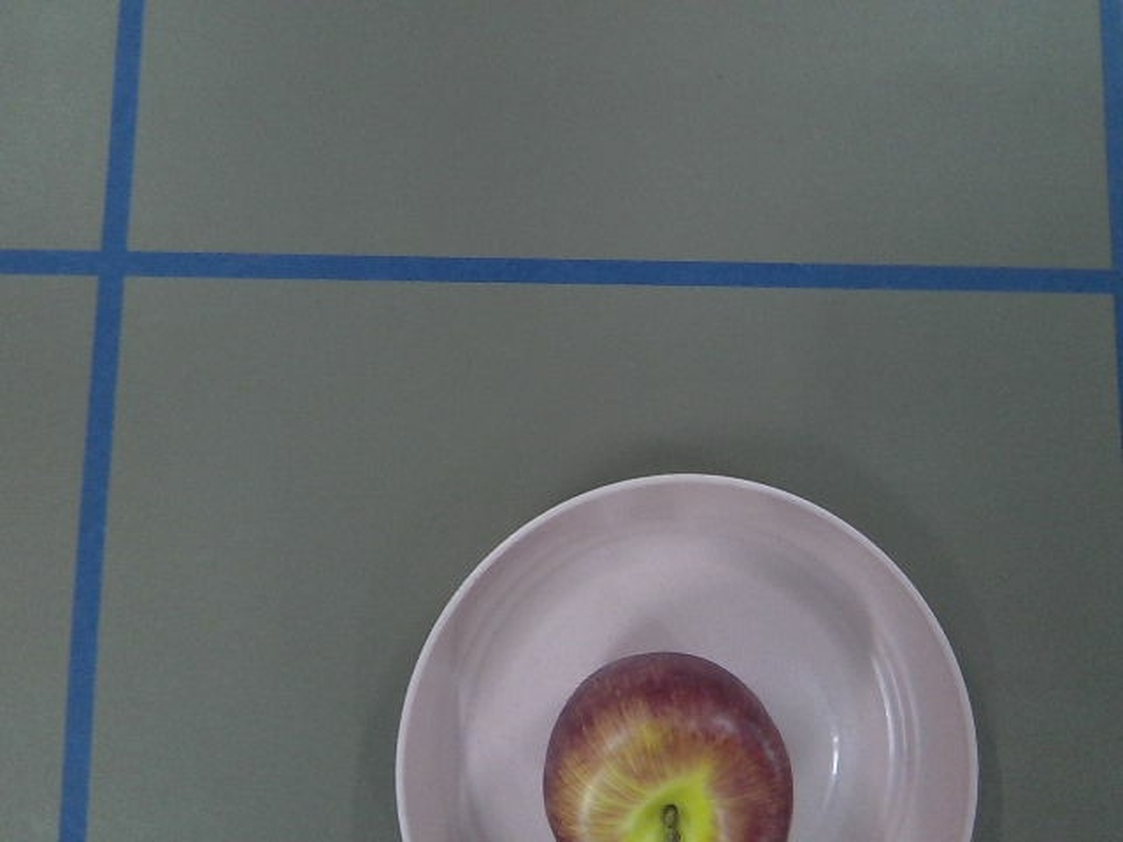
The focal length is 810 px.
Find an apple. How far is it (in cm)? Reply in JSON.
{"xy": [664, 753], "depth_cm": 23.4}
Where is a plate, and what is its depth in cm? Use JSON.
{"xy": [730, 570], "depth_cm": 30.6}
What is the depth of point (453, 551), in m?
0.31
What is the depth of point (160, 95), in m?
0.33
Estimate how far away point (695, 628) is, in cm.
30.5
